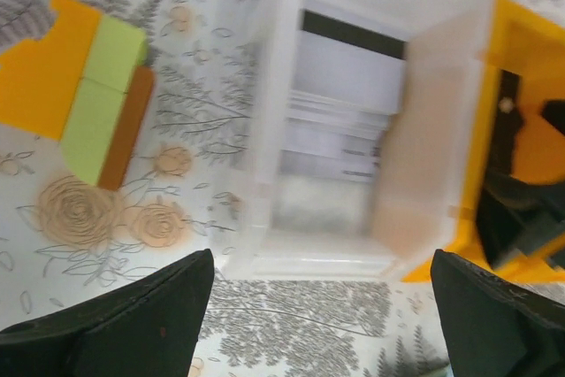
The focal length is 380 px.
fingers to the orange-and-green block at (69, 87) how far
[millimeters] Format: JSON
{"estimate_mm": 144}
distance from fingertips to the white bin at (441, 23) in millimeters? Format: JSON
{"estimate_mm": 178}
